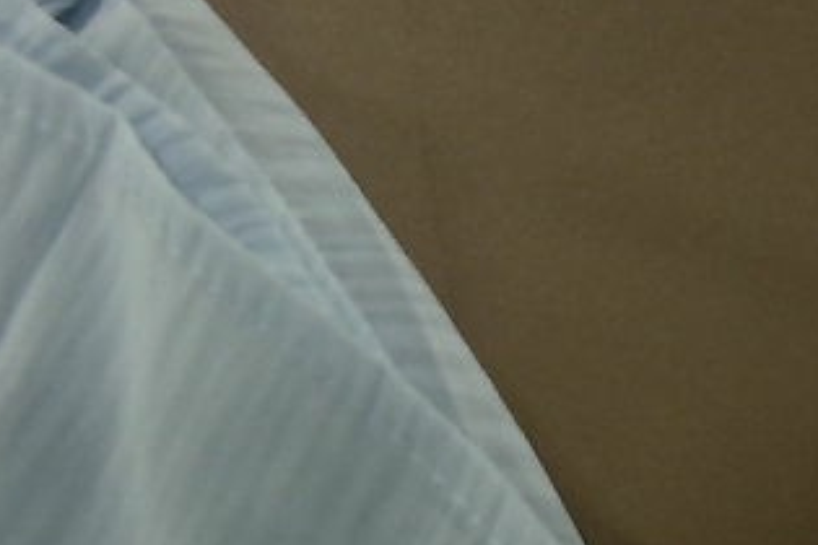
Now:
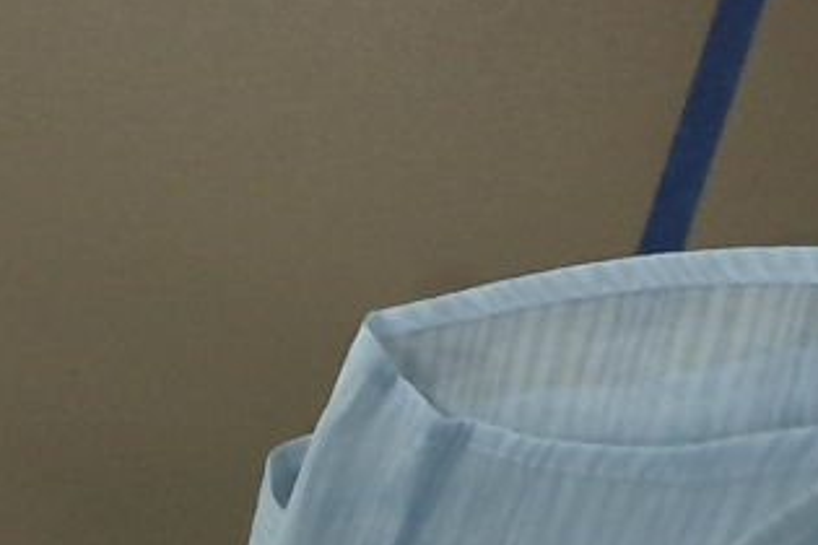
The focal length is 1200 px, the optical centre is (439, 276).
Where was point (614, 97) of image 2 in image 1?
out of view
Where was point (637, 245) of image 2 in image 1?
out of view
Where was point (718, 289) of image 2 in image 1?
out of view
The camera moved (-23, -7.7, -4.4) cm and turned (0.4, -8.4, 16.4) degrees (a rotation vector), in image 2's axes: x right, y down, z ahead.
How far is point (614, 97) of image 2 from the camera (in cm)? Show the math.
Match in image 1: out of view, so can't triangulate
Estimated depth ~ 27.7 cm
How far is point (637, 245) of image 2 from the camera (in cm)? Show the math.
Match in image 1: out of view, so can't triangulate
Estimated depth ~ 27.2 cm
